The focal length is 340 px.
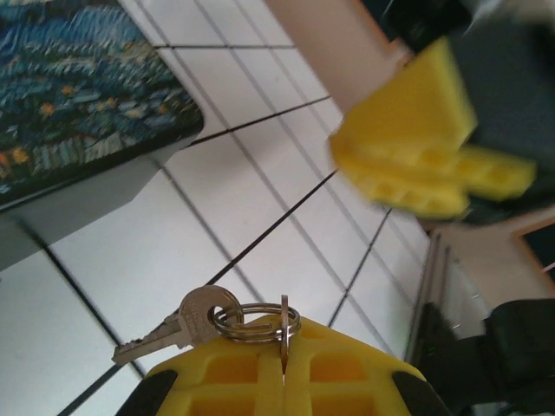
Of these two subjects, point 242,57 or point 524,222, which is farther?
point 524,222

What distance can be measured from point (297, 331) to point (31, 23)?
0.153 m

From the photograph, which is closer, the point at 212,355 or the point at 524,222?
the point at 212,355

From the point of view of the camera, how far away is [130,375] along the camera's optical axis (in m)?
0.179

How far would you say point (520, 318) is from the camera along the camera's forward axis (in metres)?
0.312

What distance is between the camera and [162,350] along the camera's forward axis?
0.644 ft

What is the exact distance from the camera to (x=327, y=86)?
58.5cm

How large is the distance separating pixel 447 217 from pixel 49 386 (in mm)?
195

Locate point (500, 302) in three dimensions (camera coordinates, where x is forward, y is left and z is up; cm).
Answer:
(63.8, -42.2, -17.3)

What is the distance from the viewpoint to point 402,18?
17.7 cm

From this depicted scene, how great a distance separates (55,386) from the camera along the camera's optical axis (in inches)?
6.13

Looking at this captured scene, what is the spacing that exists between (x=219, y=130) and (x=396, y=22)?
0.190 metres

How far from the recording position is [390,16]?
18.0cm

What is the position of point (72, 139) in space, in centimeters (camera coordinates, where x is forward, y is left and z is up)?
(12.4, 7.4, 2.6)

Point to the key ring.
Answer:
[256, 321]

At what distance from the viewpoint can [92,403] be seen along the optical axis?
0.533 feet

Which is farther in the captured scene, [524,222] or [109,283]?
[524,222]

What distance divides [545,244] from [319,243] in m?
0.452
